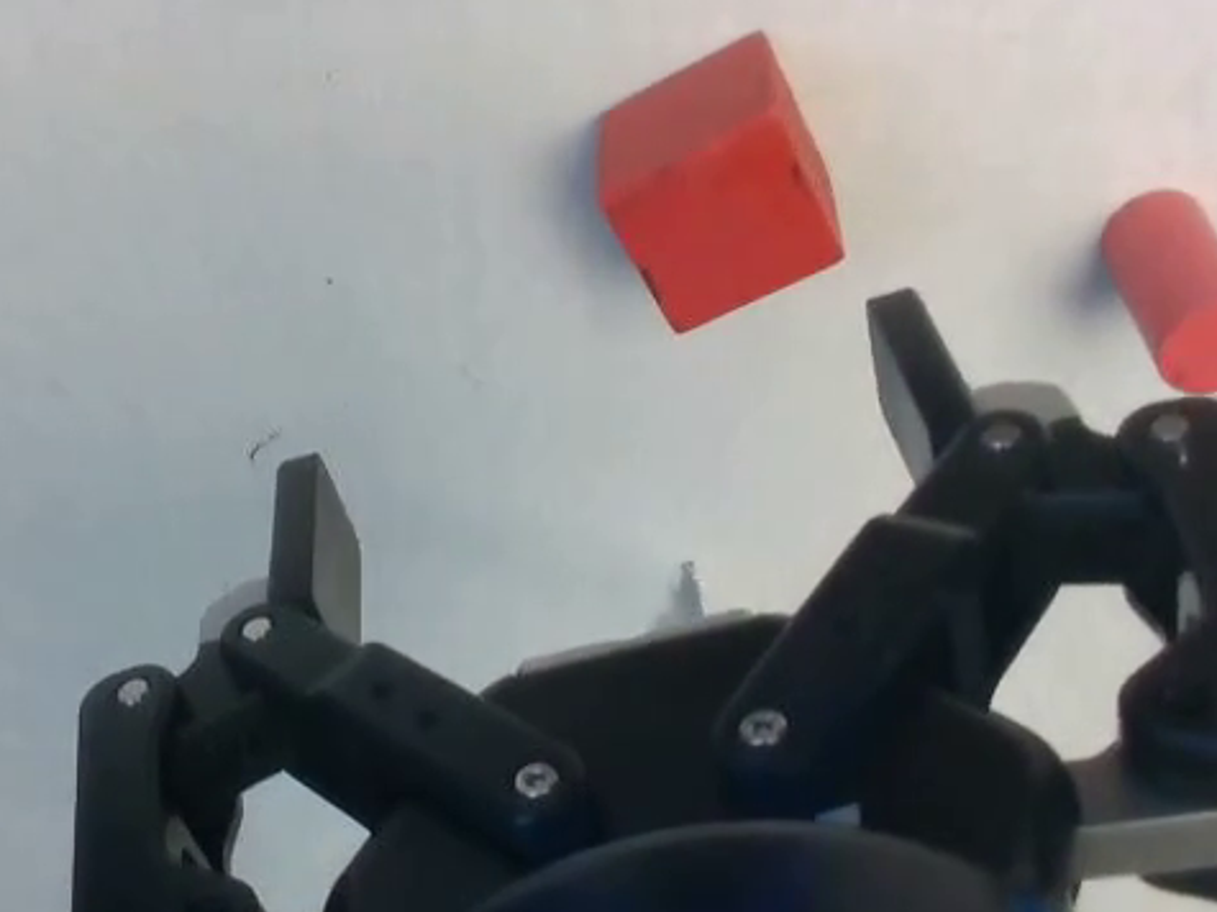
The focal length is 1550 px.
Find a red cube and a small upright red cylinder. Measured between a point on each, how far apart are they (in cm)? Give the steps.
Red cube: at (716, 180), depth ≈ 40.0 cm
Small upright red cylinder: at (1169, 283), depth ≈ 41.8 cm
Difference across the image ≈ 12.6 cm
Depth difference = 41.8 − 40.0 = 1.8 cm
Total distance = √(difference across the image² + depth difference²) = √(12.6² + 1.8²) = 12.7 cm
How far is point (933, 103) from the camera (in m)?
0.432
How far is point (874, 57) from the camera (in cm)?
42.5
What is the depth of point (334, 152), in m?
0.457
